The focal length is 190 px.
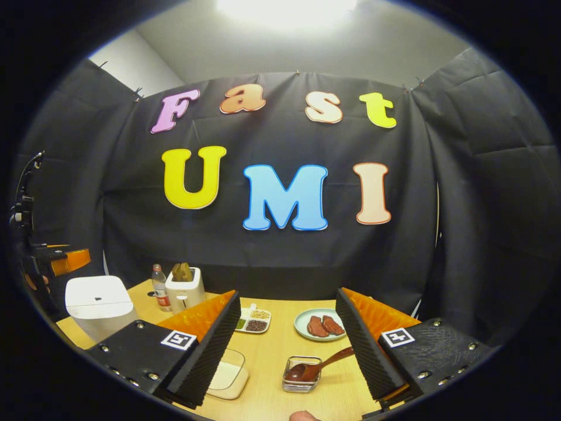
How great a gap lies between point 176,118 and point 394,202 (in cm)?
117.6

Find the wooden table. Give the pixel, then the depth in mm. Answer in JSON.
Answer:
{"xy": [274, 351], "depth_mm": 398}

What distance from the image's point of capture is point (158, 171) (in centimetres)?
76.0

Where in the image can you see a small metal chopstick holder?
[302, 381]

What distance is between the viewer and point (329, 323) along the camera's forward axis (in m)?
0.505

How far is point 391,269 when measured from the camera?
2.303ft

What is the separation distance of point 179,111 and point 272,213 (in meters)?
0.805

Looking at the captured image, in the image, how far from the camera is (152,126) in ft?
2.515

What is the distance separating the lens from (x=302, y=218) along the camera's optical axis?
75.8 centimetres

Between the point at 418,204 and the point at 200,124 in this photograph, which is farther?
the point at 200,124

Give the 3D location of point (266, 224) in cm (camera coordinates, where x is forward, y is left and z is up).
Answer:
(76.4, 5.8, -6.3)

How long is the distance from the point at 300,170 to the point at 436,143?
28.81 inches

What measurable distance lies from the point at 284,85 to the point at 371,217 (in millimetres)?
876

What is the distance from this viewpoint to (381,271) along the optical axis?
717mm

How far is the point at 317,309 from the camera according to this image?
1.973 feet

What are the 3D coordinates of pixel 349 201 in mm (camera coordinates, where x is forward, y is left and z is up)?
(747, -285, 43)

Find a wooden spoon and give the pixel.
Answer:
(321, 365)

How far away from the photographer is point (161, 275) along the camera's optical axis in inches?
21.19

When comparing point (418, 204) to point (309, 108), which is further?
point (309, 108)

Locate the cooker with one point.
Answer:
(99, 304)
